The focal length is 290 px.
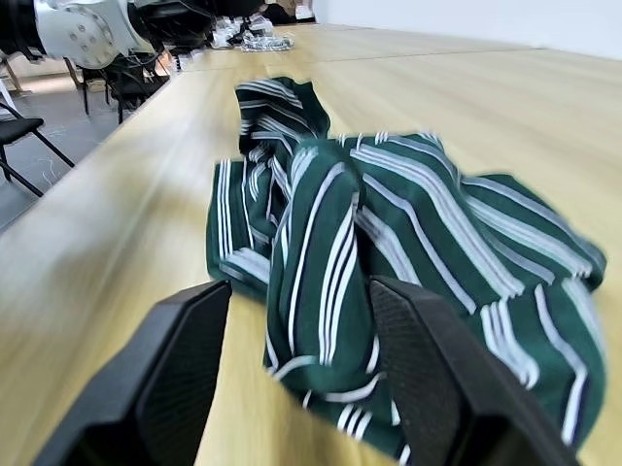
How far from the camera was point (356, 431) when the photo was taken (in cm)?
11.3

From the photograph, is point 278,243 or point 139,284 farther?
point 139,284

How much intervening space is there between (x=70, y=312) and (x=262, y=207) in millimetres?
128

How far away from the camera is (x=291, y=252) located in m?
0.128

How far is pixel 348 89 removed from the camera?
0.462 metres

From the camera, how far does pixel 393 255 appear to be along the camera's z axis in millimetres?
148

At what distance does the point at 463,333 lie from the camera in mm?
64

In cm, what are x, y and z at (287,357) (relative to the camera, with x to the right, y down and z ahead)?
(-0.9, 4.3, 11.9)

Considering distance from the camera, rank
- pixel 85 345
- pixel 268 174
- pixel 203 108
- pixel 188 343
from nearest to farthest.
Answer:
pixel 188 343
pixel 85 345
pixel 268 174
pixel 203 108

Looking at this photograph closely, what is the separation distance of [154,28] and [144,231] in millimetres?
225

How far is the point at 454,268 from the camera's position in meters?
0.144

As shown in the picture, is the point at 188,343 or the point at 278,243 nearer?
the point at 188,343

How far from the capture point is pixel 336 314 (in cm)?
11.4

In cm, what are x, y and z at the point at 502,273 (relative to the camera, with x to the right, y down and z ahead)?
(9.2, 1.1, 14.0)

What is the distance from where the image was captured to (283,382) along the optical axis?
0.393 ft

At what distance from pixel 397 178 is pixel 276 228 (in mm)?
80

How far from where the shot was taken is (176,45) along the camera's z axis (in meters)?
0.310

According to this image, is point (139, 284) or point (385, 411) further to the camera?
point (139, 284)

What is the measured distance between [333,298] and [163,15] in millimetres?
342

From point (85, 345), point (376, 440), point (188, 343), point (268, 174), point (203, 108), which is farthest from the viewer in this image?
point (203, 108)

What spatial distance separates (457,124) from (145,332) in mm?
360

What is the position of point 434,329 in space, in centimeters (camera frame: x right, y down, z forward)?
(2.7, 1.7, 6.5)

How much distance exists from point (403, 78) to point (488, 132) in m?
0.260
